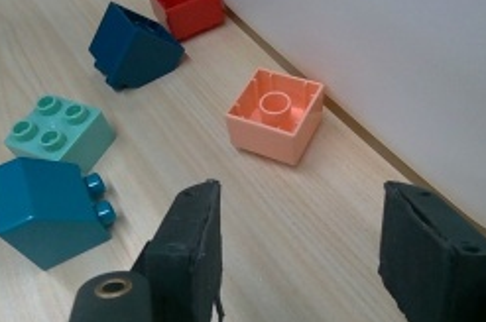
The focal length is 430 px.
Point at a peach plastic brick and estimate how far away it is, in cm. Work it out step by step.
Pixel: (272, 118)
Edge pixels: (262, 153), (287, 75)
Span in pixels = sqrt((287 - 262)**2 + (153 - 75)**2) = 82 px
Real span ~ 3.6 cm
Depth = focal length * real span / span in pixels = 430 * 3.6 / 82 = 18.9 cm
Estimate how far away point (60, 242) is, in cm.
16.0
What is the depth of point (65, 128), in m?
0.186
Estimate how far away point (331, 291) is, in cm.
15.4
